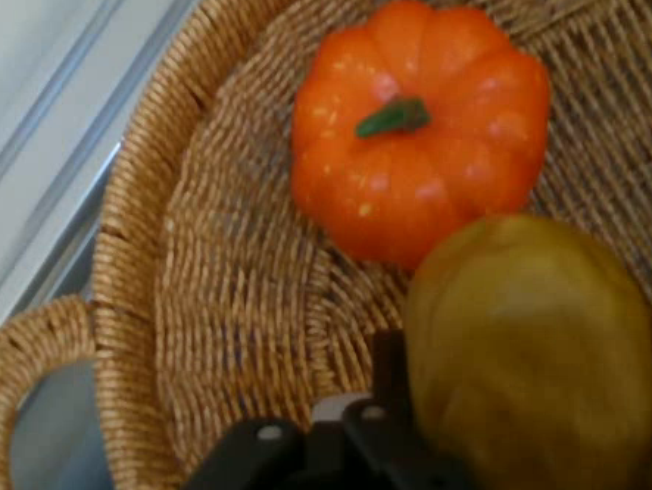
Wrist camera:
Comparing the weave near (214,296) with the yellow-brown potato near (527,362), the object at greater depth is the weave.
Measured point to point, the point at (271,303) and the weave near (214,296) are 2.1 centimetres apart.
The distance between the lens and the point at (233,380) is 28.2 centimetres.
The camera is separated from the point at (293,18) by 28.7 centimetres.
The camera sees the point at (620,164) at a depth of 29.1 centimetres.
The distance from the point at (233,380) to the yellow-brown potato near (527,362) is 16.2 centimetres.
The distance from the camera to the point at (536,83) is 25.8 centimetres.
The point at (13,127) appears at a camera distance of 40.0 centimetres.
